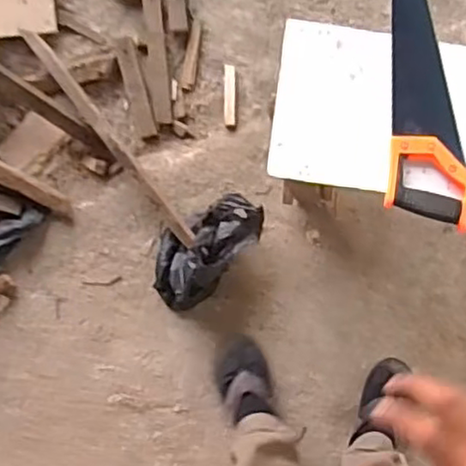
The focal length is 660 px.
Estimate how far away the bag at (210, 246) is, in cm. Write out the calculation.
Endpoints: (245, 197), (160, 298)
True size ≈ 23.0 cm
Apparent size = √((245 − 160)² + (298 − 197)²) = 132 px
Distance from the camera = focal length × true size / apparent size = 660 × 23.0 / 132 = 115.0 cm
